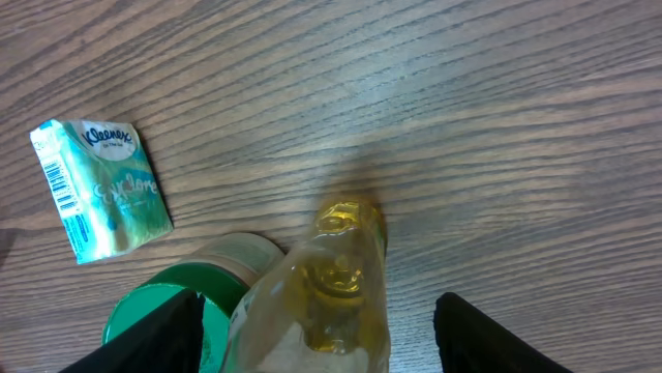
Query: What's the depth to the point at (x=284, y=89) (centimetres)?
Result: Approx. 20.1 centimetres
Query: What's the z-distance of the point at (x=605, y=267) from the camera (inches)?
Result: Approx. 7.3 inches
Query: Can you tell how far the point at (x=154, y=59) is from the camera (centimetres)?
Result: Approx. 21.2 centimetres
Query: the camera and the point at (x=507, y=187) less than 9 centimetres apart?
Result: No
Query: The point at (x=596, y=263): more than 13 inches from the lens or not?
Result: No
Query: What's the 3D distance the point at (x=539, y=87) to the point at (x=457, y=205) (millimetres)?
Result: Approx. 77 millimetres
